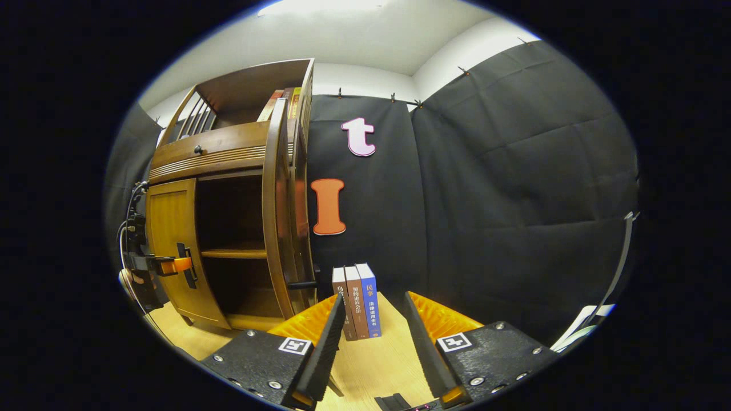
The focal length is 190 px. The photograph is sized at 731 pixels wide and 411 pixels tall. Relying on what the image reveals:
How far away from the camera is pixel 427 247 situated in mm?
1060

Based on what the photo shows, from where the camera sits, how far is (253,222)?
0.712 metres

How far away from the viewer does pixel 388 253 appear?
1.001 metres

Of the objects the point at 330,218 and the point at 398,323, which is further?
the point at 330,218

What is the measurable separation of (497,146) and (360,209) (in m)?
0.791

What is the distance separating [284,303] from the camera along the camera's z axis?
127 millimetres

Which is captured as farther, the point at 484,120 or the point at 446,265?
the point at 446,265

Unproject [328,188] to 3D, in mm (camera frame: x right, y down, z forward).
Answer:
(-214, -131, 967)

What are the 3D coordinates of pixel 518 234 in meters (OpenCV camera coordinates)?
(0.586, 0.110, 0.524)

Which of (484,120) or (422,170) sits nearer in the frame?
(484,120)

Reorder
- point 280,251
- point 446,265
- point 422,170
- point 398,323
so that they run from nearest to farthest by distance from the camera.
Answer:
point 280,251, point 398,323, point 446,265, point 422,170

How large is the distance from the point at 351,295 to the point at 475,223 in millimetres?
645

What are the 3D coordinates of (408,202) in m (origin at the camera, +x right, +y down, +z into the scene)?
(0.237, -0.043, 1.053)

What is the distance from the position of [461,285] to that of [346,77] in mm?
2730

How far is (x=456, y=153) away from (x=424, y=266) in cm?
76.7

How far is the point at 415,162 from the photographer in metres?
1.098

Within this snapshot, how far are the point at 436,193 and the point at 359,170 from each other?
0.472 metres

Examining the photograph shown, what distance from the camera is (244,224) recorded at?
0.700 meters

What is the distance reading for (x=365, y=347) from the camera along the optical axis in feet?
1.395

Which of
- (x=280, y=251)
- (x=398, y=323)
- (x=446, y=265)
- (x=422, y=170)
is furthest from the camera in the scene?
(x=422, y=170)

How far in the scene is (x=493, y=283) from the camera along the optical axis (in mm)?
594

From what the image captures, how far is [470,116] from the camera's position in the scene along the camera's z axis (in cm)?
73.0

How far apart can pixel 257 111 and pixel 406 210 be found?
1089 mm
